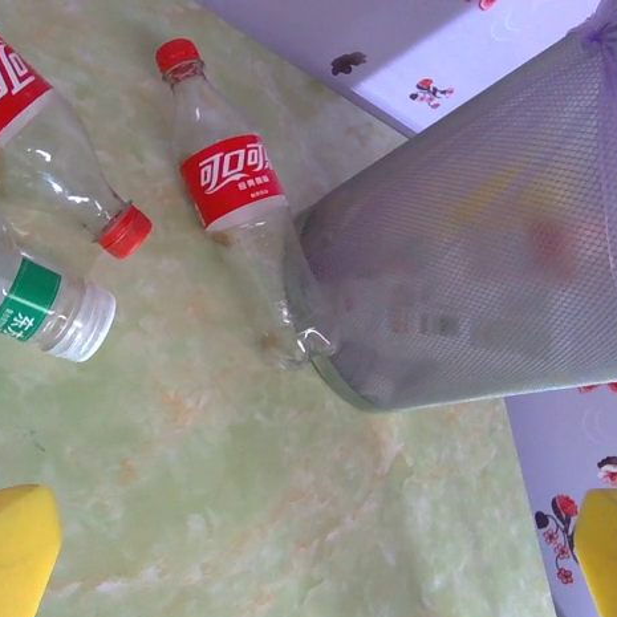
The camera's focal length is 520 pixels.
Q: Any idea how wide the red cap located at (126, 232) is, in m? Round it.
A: 0.02 m
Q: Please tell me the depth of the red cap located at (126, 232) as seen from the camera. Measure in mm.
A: 289 mm
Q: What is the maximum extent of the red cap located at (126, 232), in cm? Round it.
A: 3 cm
